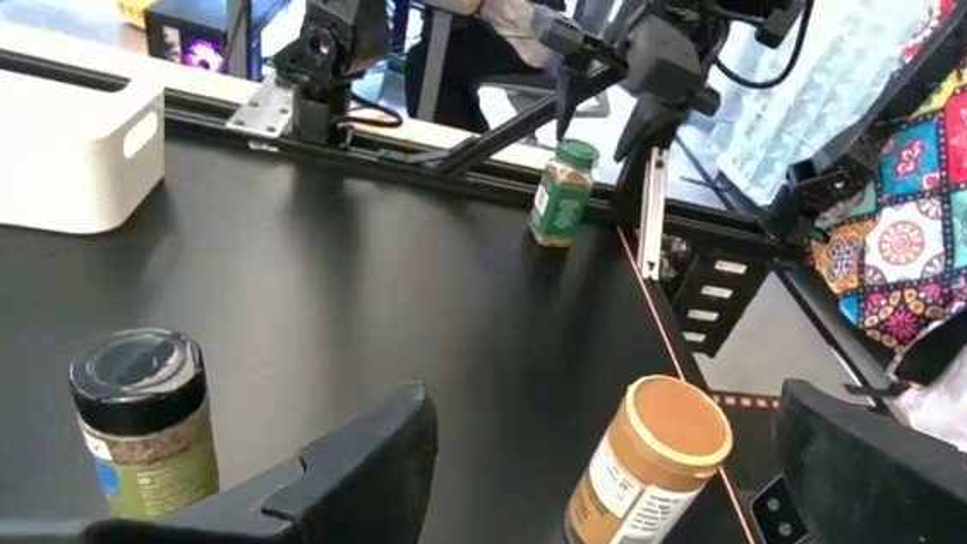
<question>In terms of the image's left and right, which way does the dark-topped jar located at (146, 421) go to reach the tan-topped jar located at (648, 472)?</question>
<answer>Right.</answer>
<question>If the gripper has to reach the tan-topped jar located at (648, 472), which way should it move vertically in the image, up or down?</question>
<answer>Down.</answer>
